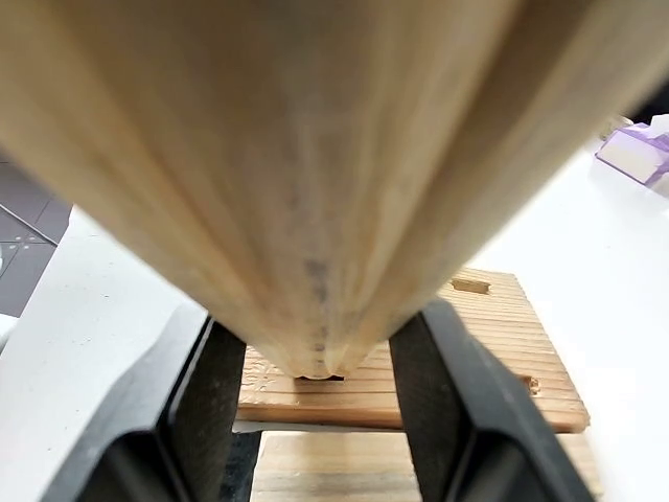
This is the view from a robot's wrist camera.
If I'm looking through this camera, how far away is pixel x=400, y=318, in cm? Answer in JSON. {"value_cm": 7.5}
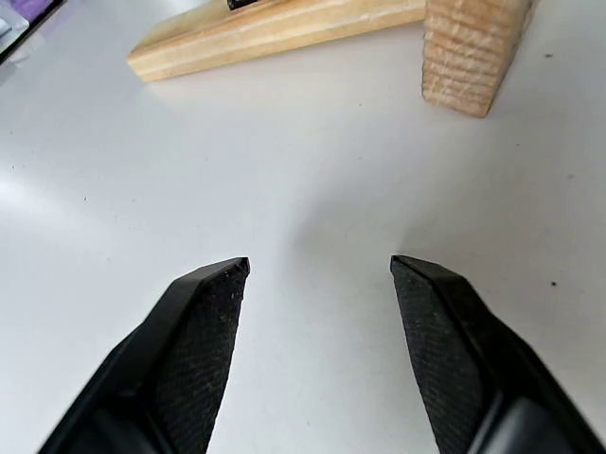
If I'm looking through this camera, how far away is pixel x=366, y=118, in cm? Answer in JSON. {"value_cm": 13.9}
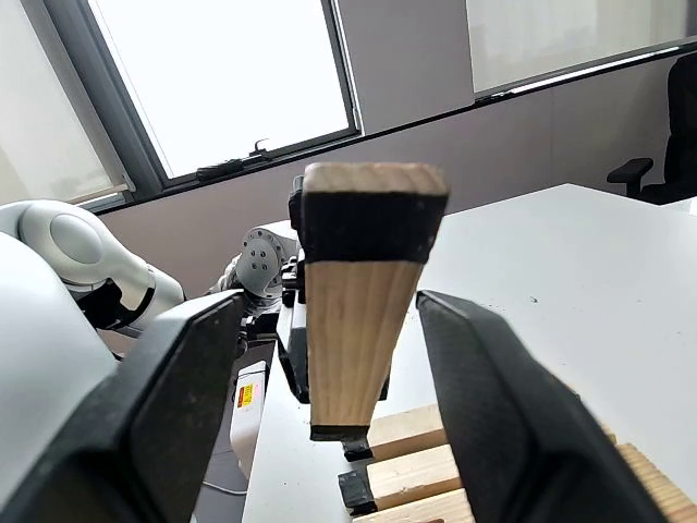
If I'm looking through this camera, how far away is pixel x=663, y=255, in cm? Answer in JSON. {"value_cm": 48.8}
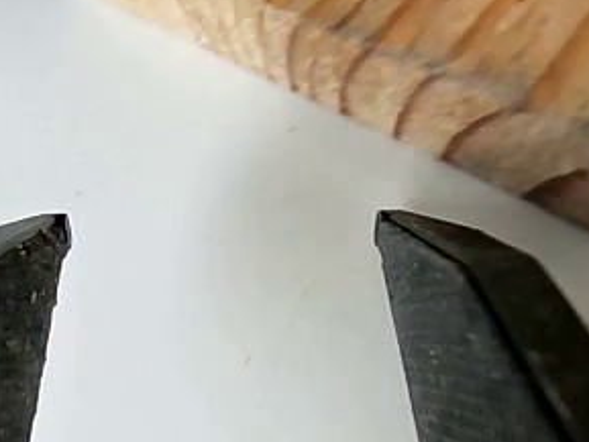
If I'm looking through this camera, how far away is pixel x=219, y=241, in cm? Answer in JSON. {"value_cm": 11.7}
